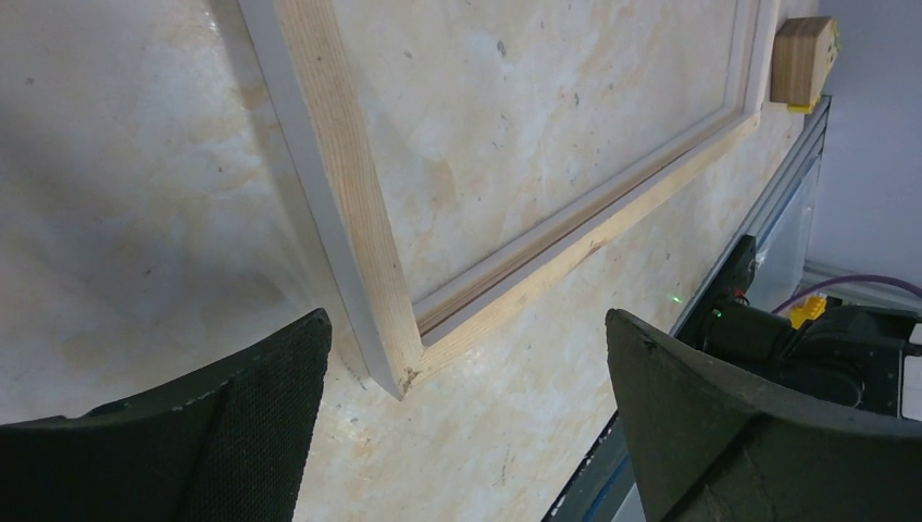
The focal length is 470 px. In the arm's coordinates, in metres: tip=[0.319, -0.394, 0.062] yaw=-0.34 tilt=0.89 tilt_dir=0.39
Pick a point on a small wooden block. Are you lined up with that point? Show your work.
Small wooden block: at (805, 53)
Spot straight below the gripper: (390, 283)
Error right in the picture ≈ 0.373 m
Error up in the picture ≈ 0.104 m
Picture right, in the arm's axes = (cos(yaw), sin(yaw)) = (cos(-0.34), sin(-0.34)) = (0.943, -0.333)
Picture up, in the arm's axes = (-sin(yaw), cos(yaw)) = (0.333, 0.943)
Move = error right × picture right + error up × picture up = 0.373 × (0.943, -0.333) + 0.104 × (0.333, 0.943) = (0.386, -0.026) m
New position = tip + move = (0.319, -0.394) + (0.386, -0.026) = (0.705, -0.420) m
Distance to move = √(0.386² + (-0.026)²) = 0.387 m
Lined up (within 0.02 m)? 0.387 ≥ 0.02, so no
